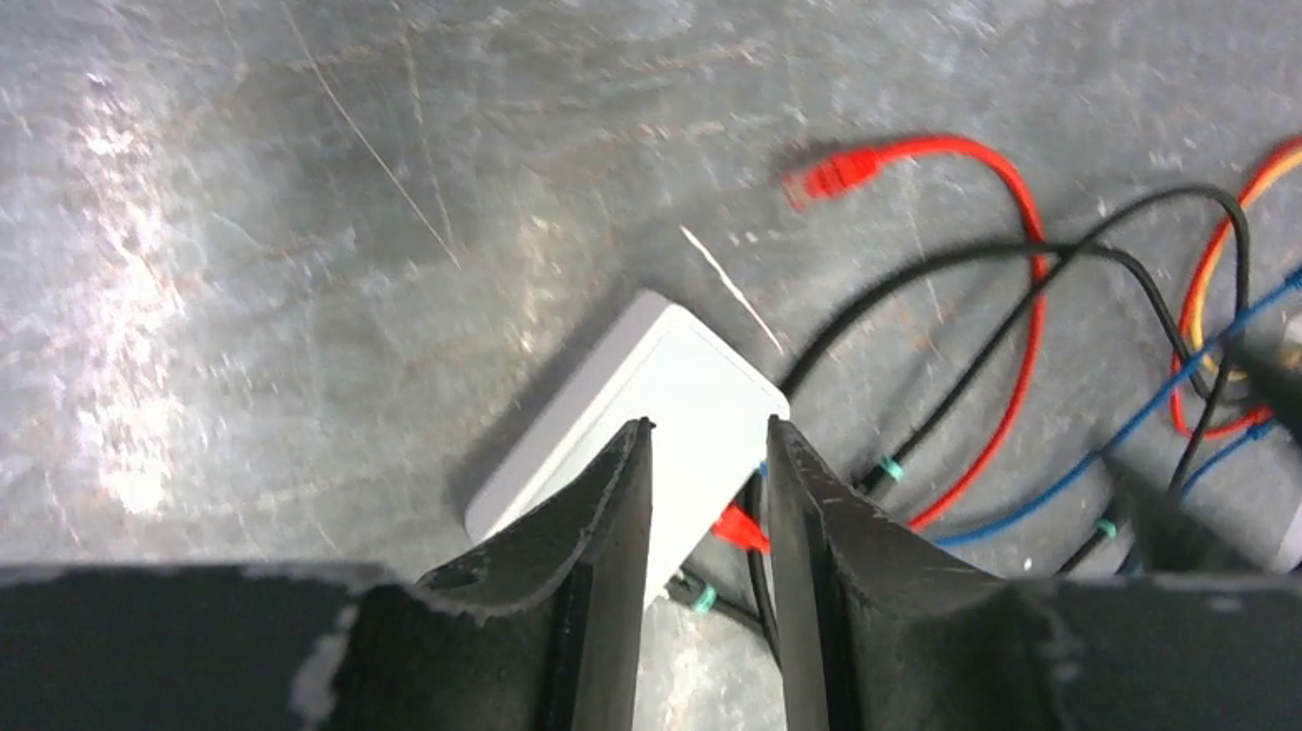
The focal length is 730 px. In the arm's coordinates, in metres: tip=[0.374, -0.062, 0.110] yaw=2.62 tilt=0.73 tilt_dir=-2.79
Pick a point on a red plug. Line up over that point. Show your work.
Red plug: pixel (847, 167)
Where the gripper would land: (555, 312)
Gap right in the picture ≈ 0.114 m
Gap up in the picture ≈ 0.039 m
Picture right, in the arm's axes = (cos(yaw), sin(yaw)) = (cos(2.62), sin(2.62)) = (-0.867, 0.498)
Picture up, in the arm's axes = (-sin(yaw), cos(yaw)) = (-0.498, -0.867)
Move = gap right × picture right + gap up × picture up = 0.114 × (-0.867, 0.498) + 0.039 × (-0.498, -0.867) = (-0.118, 0.023) m
Target = tip + move = (0.374, -0.062) + (-0.118, 0.023) = (0.256, -0.039) m
Length of the move = √((-0.118)² + 0.023²) = 0.120 m
Lined up before moving (within 0.02 m)? 0.120 ≥ 0.02, so no
